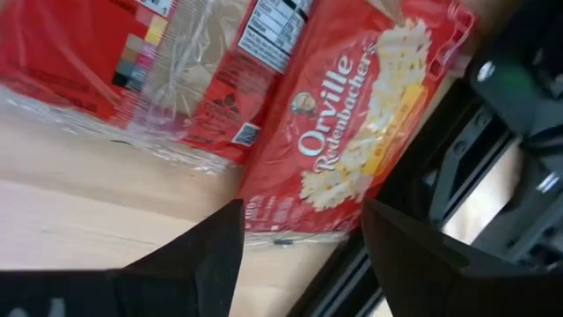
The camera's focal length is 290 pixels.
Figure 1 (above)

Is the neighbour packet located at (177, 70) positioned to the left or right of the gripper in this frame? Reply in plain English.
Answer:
Left, judging by the image.
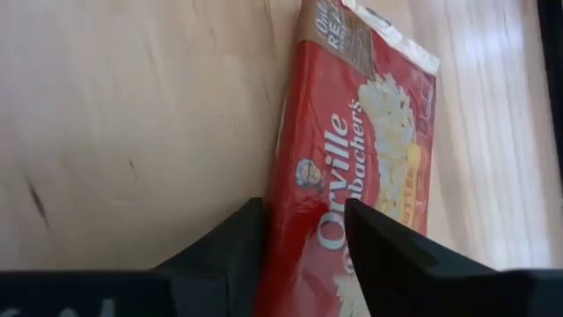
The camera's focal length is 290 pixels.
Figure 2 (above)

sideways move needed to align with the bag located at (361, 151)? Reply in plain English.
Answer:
From here, 2.3cm to the right.
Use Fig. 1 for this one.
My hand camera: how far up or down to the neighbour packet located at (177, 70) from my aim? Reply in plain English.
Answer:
The neighbour packet located at (177, 70) is 4.9cm up.
